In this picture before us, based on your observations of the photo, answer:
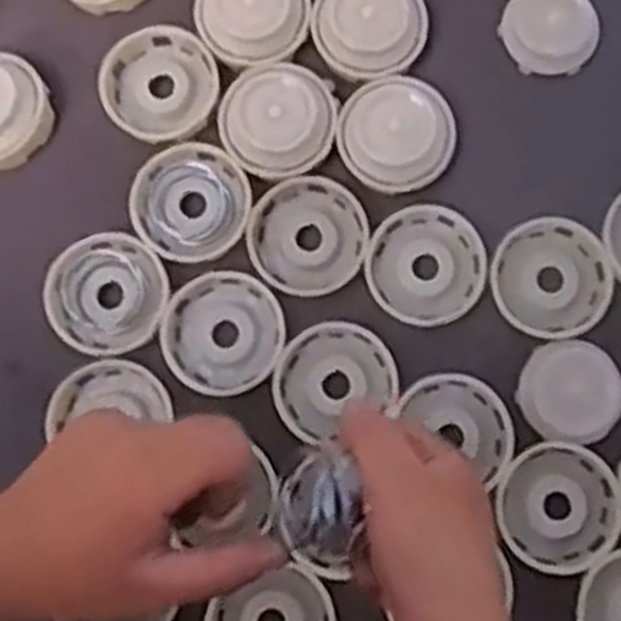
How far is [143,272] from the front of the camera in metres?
0.543

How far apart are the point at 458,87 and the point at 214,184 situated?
0.464ft

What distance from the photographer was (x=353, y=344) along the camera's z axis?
533 millimetres

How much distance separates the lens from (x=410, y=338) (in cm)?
52.1

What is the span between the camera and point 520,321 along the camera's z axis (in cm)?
51.8

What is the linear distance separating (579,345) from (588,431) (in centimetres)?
4.2

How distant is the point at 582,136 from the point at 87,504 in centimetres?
31.7

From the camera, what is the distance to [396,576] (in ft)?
1.200

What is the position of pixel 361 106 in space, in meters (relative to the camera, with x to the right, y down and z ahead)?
(0.027, -0.106, 0.520)

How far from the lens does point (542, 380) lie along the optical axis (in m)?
0.512

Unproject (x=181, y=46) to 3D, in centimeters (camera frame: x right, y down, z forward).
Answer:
(-6.9, -14.2, 54.7)

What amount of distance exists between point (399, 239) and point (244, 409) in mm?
118

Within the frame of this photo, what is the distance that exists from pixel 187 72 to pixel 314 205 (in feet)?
0.331

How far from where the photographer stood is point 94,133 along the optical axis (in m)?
0.546

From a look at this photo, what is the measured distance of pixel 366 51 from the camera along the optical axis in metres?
0.525

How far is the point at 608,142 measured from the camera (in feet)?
1.749

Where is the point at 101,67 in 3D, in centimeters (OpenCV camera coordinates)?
(-10.9, -12.9, 53.8)

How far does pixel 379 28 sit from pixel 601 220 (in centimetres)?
15.4
